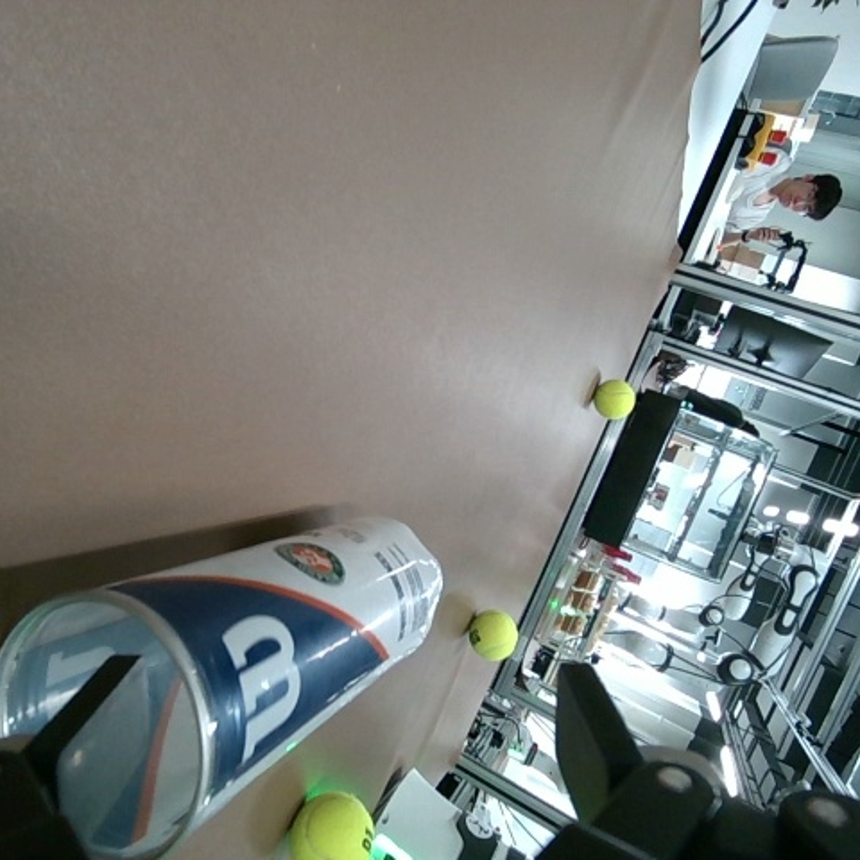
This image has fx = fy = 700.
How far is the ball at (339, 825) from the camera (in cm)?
54.1
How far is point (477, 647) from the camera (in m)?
0.954
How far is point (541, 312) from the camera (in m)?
0.612
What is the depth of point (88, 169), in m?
0.162
